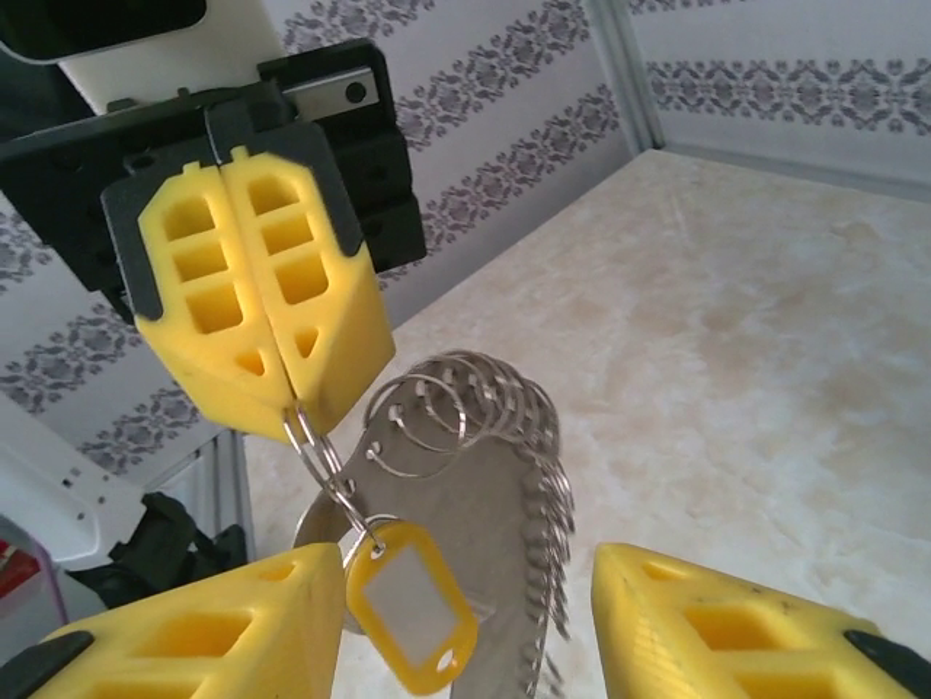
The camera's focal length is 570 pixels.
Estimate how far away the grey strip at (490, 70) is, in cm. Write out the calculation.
Physical span: about 6.7 cm
Edge pixels: (475, 47), (505, 92)
Span in pixels = sqrt((505 - 475)^2 + (92 - 47)^2) = 54 px
Depth = focal length * physical span / span in pixels = 570 * 6.7 / 54 = 70.7 cm
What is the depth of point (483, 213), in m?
0.829
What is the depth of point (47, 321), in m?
0.674
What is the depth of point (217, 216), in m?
0.125
